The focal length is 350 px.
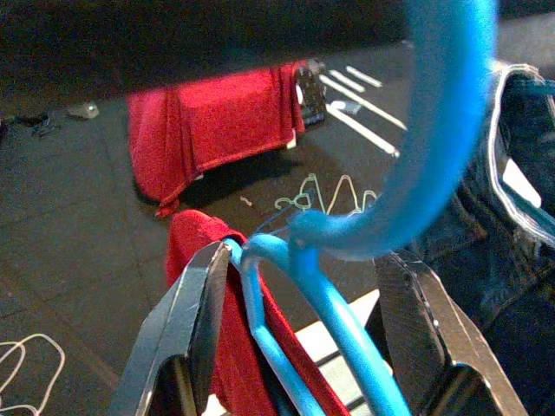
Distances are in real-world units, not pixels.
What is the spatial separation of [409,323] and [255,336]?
57 millimetres

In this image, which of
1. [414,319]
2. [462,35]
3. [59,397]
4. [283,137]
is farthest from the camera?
[283,137]

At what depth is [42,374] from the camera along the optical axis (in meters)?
0.93

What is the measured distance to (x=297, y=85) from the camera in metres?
1.18

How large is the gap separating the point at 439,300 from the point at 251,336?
0.246 ft

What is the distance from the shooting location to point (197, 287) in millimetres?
82

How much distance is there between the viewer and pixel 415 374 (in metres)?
0.08

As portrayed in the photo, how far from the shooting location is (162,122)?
1210 mm

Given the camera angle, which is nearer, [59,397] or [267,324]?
[267,324]

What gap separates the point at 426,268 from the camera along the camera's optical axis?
8.6cm

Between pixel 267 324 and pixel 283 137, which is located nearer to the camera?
pixel 267 324

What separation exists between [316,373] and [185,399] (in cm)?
5.7

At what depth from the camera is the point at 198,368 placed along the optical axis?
0.239 ft

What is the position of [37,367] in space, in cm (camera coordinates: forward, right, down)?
(94.9, -65.4, 42.8)

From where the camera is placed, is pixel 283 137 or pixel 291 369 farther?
pixel 283 137

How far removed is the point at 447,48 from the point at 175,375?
0.238 feet

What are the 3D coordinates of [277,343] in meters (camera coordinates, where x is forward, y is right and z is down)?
(0.119, -0.001, 0.046)

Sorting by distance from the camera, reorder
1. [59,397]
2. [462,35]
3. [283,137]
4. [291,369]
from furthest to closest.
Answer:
[283,137] > [59,397] > [291,369] > [462,35]

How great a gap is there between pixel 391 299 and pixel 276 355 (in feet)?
0.15

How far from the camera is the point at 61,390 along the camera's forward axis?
2.974ft

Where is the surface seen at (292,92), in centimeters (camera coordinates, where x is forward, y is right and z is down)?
(123.0, 3.9, -40.0)

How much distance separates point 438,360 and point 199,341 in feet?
0.16

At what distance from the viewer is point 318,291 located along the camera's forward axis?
0.262 feet
